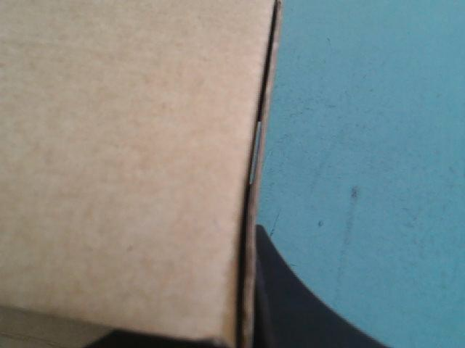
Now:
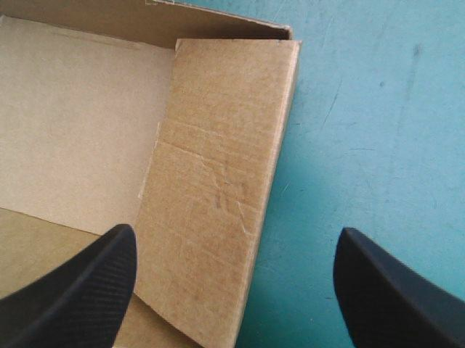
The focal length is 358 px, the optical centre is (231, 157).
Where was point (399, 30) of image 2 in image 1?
[336, 170]
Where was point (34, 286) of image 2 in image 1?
on the gripper
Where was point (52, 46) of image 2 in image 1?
out of view
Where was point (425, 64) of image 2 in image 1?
[363, 207]
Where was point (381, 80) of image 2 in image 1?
[319, 219]
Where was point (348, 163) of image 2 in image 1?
hidden
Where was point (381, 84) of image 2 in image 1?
[320, 223]
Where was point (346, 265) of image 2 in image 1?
on the gripper
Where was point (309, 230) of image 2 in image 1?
out of view
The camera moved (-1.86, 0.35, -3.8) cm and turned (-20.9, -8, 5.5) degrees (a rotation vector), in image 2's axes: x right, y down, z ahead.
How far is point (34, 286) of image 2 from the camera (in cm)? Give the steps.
Match in image 1: it moves with the camera, so can't triangulate
Estimated depth ≈ 8.1 cm
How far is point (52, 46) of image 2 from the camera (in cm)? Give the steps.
Match in image 1: out of view, so can't triangulate
Estimated depth ≈ 33.4 cm
